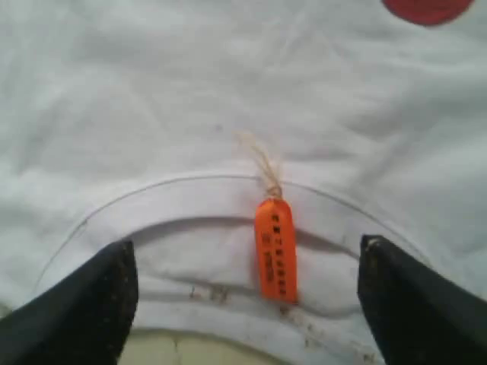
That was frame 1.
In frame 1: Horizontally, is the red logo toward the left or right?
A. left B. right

B

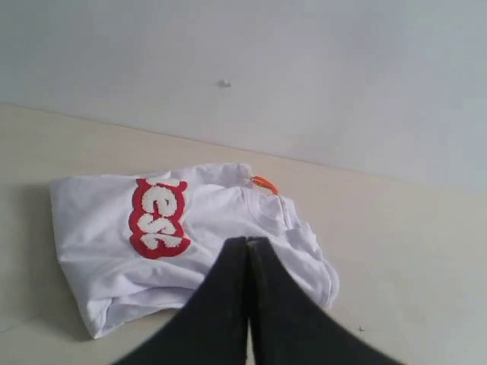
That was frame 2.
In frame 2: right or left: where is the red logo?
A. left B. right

A

